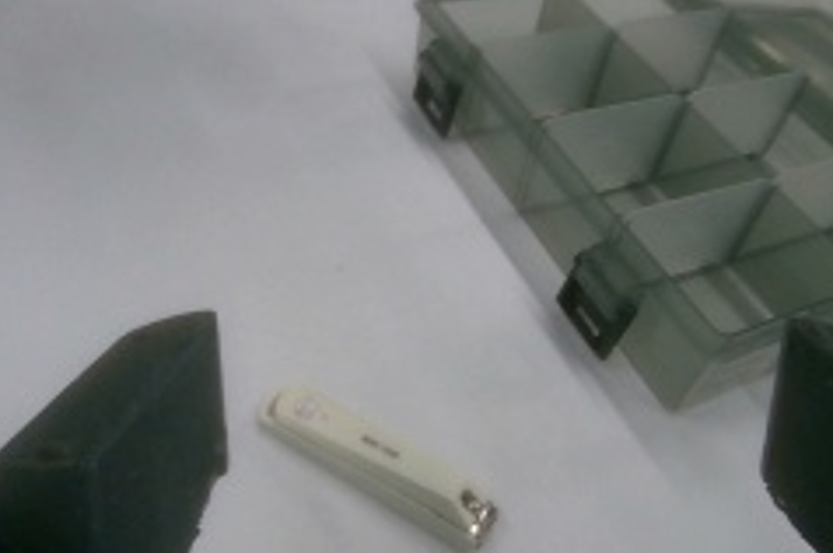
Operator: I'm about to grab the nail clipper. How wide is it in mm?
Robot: 15 mm
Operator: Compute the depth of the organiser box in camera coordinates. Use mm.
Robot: 261 mm
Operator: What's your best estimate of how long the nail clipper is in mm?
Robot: 69 mm
